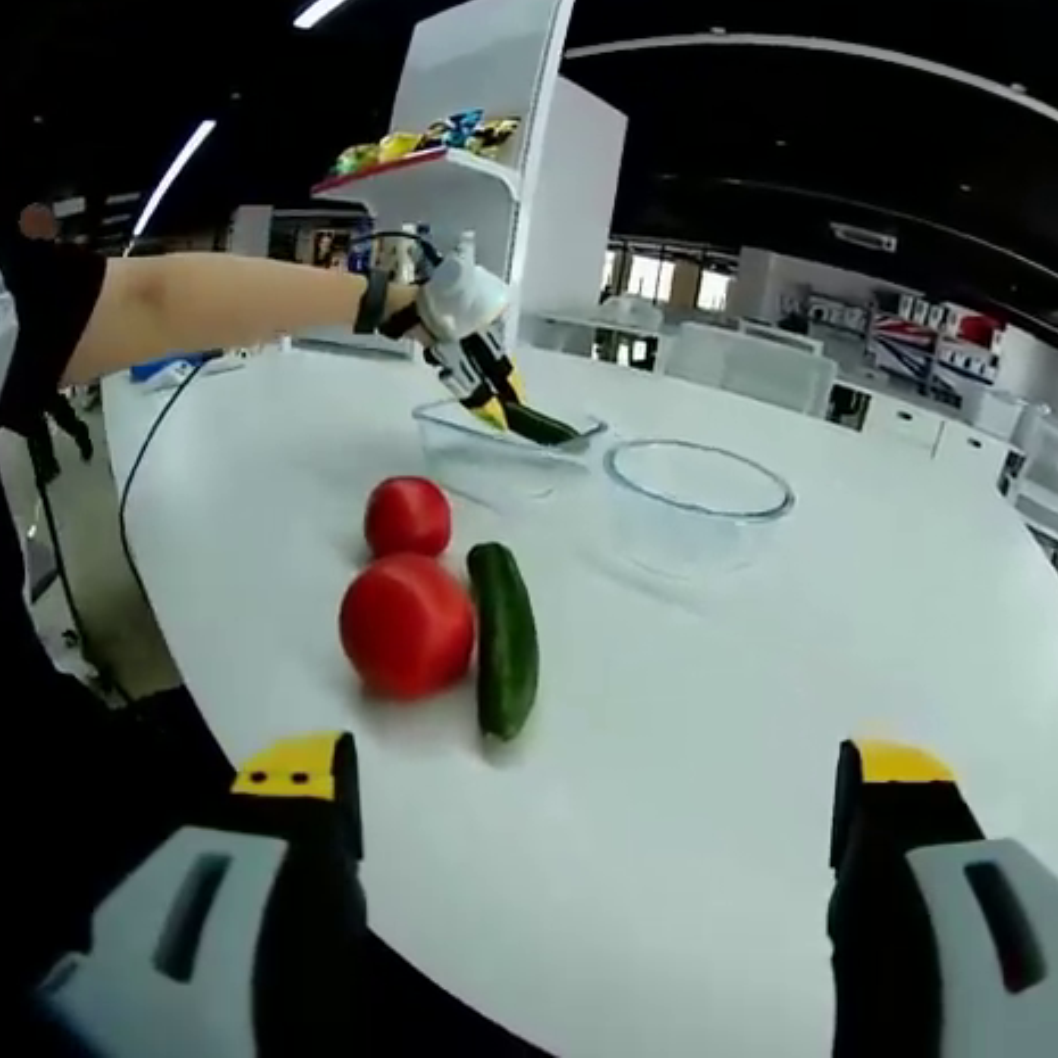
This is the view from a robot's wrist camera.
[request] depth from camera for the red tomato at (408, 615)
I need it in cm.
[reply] ~21.8 cm
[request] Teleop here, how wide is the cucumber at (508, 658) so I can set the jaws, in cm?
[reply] ~3.1 cm
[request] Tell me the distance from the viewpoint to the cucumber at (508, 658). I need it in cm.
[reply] ~24.0 cm
